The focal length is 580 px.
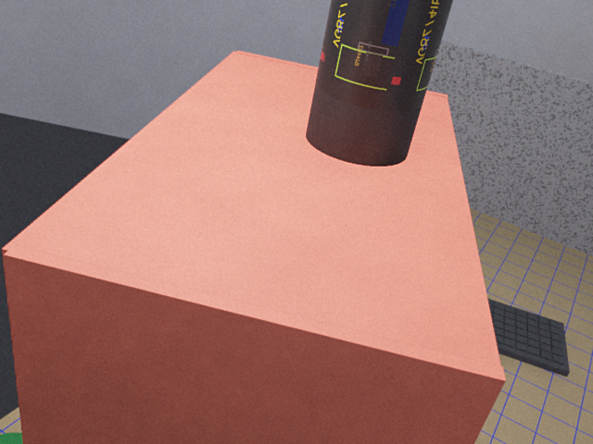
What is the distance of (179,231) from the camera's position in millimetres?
284

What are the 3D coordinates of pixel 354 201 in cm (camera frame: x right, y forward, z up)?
(3.4, 34.5, 1.2)

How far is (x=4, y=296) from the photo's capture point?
7.013 feet

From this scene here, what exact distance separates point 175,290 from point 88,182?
0.104 m

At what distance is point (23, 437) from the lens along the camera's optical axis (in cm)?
30.4

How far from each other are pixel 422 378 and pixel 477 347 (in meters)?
0.029

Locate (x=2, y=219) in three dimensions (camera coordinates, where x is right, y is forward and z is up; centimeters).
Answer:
(-132.0, 255.5, 1.1)

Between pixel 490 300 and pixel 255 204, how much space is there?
80.7cm

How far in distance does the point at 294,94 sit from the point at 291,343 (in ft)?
0.994

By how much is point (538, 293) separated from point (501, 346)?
230 millimetres

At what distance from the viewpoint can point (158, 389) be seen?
0.269 metres

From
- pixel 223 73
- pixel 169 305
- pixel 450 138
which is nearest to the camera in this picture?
pixel 169 305

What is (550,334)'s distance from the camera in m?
0.972

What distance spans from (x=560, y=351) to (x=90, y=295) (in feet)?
2.869

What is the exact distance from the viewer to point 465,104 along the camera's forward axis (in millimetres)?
1288

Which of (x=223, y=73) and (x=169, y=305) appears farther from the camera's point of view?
(x=223, y=73)

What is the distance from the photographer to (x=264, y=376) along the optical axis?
0.831 feet

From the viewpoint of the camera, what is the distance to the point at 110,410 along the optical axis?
28.2cm

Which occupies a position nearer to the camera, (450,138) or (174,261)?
(174,261)

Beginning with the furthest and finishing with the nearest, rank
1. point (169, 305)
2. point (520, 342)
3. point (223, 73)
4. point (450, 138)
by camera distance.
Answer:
1. point (520, 342)
2. point (223, 73)
3. point (450, 138)
4. point (169, 305)

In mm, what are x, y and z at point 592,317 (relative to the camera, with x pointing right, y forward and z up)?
(539, 1063, -175)

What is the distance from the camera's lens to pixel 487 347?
24.9 centimetres
